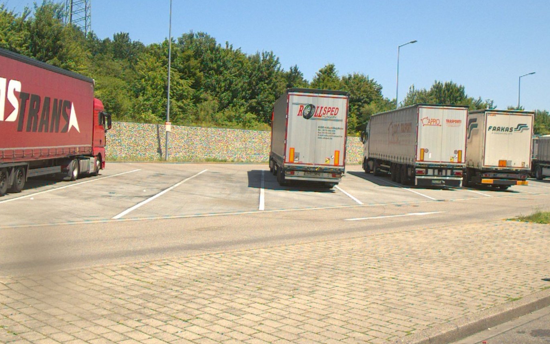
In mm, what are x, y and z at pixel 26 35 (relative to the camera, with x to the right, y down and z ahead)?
(-16380, -8596, 42776)

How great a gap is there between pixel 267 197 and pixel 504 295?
16.1 meters

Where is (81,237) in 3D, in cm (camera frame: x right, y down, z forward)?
(-349, 112, 1177)

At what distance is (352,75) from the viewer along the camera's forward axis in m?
73.5

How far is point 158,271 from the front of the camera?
7716 mm

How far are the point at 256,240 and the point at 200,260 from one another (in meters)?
3.20

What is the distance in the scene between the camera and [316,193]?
26.2 metres

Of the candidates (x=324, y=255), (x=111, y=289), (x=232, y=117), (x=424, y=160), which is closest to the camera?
(x=111, y=289)

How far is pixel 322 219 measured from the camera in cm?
1617

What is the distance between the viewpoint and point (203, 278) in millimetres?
7367

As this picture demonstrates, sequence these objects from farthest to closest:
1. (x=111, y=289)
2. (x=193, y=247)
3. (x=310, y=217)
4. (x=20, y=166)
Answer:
1. (x=20, y=166)
2. (x=310, y=217)
3. (x=193, y=247)
4. (x=111, y=289)

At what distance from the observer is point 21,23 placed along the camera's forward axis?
4384cm

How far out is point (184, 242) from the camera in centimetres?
1111

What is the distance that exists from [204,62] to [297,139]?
106 ft

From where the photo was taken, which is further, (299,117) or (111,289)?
(299,117)

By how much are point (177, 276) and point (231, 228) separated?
6.23m

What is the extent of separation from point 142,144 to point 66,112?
2301 centimetres

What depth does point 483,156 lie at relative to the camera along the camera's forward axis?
32.8 m

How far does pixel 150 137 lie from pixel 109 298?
139 feet

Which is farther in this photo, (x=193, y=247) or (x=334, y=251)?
(x=193, y=247)

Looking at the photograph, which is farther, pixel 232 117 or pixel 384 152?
pixel 232 117

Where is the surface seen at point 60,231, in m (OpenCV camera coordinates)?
(-4.19, 1.10, 12.75)

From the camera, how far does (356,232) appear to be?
43.3 feet
